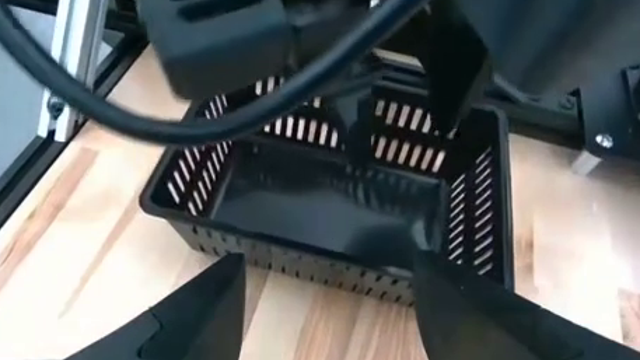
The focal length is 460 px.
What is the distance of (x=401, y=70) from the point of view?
12.47 inches

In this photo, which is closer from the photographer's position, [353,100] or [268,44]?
[268,44]

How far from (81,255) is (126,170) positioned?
6.2 centimetres

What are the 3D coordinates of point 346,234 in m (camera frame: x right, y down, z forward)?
(0.015, 0.031, 0.258)

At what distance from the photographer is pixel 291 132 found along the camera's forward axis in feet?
0.955

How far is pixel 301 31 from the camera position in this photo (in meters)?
0.123

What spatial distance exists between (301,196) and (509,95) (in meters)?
0.155

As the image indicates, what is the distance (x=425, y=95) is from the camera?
0.821 ft

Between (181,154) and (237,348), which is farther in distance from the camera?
(181,154)

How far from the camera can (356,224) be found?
10.34 inches

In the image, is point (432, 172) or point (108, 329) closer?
point (108, 329)

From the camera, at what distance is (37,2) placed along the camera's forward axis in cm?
35.0

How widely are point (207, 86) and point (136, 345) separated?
0.247 ft

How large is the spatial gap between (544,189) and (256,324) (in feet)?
0.660

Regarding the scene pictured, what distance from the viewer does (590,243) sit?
0.276 m

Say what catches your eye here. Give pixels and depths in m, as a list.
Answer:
- black basket (338,199): 0.273 m

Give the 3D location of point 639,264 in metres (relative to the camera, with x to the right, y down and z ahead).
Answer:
(0.182, 0.048, 0.269)

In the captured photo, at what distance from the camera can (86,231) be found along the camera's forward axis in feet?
0.788
